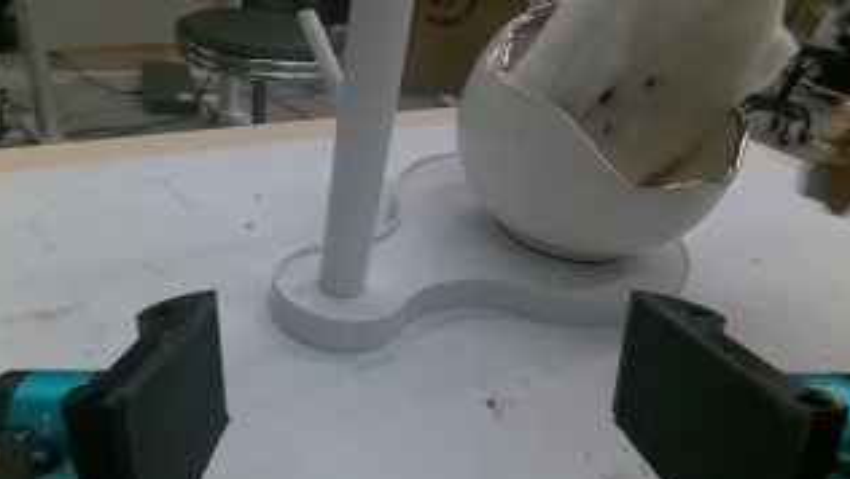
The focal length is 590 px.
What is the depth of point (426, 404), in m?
0.22
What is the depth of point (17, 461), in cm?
6.1
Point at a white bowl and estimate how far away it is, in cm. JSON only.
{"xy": [568, 208], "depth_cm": 25.9}
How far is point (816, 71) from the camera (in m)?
3.42
